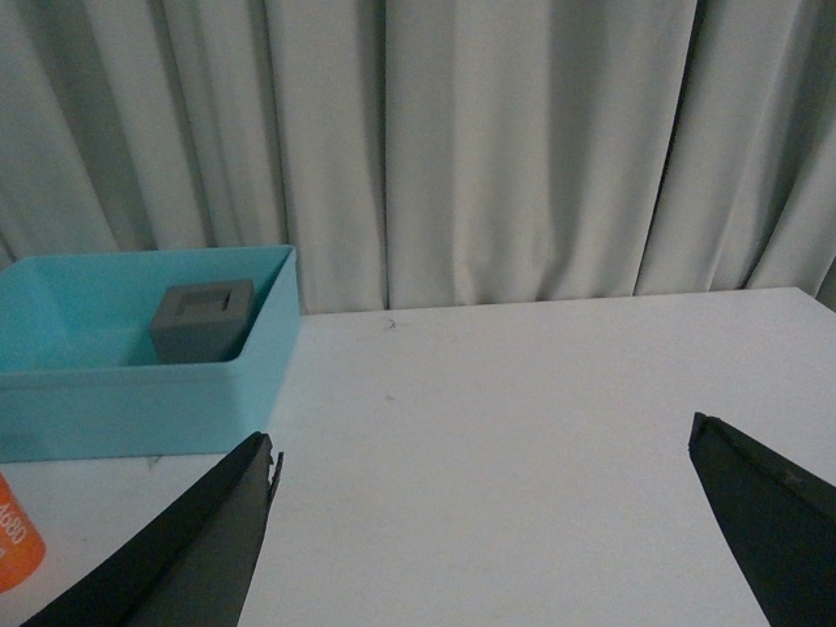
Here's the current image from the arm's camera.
Question: How far off is the orange cylinder from the fingertips in each gripper direction? Tell me briefly.
Answer: About 274 mm left, 234 mm down and 146 mm forward.

Question: my fingertips and the blue box seen at (85, 417): how far apart? Tell me briefly.
Answer: My estimate: 442 mm.

